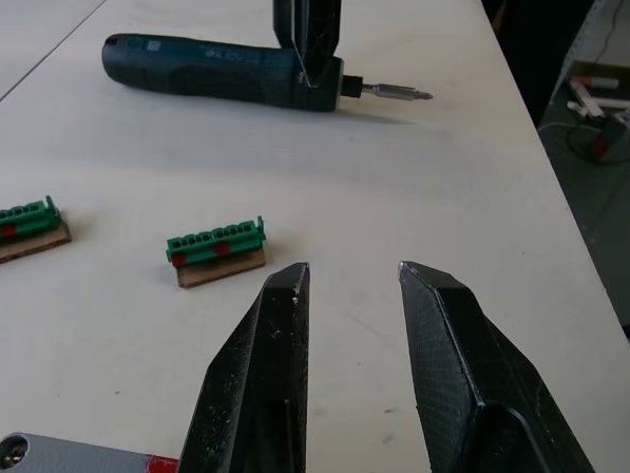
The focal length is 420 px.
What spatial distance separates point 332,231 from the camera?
232mm

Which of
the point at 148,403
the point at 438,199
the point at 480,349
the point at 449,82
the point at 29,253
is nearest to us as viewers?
the point at 480,349

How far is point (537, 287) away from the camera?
8.62 inches

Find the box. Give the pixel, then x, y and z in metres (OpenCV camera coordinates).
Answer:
[67,470], at (-0.065, 0.061, 0.106)

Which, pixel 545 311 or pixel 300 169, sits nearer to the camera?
pixel 545 311

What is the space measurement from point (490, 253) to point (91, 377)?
0.678 ft

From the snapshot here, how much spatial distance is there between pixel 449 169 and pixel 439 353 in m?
0.228

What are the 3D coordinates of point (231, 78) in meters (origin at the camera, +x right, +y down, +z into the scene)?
(-0.057, -0.108, 0.285)

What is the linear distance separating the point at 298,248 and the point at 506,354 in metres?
0.161

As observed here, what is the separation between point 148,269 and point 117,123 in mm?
131

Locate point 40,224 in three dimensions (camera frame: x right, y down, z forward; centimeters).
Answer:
(-13.6, -0.6, 20.4)

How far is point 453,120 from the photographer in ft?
1.051

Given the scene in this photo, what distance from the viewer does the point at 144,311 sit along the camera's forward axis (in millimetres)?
190

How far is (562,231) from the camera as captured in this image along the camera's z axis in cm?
24.9

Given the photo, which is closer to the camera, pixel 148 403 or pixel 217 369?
pixel 217 369

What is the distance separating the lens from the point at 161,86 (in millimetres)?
296

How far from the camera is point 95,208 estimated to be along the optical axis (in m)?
0.229

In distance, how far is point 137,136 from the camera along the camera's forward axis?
274 mm
